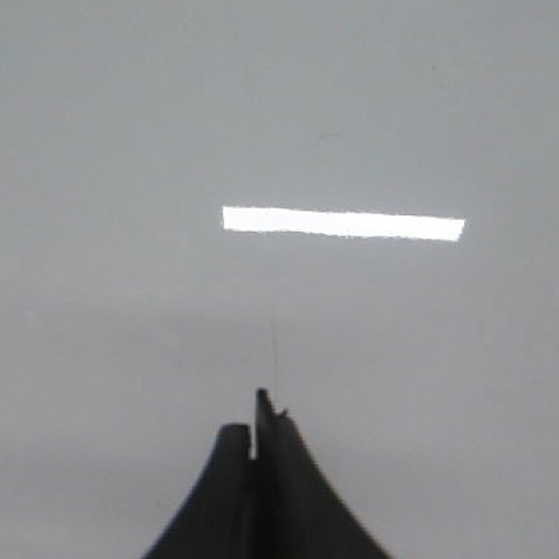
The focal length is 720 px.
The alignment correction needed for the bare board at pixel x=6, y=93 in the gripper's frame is 11.1 cm to the left and 3.6 cm up.
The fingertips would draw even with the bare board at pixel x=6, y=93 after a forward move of 22.8 cm.
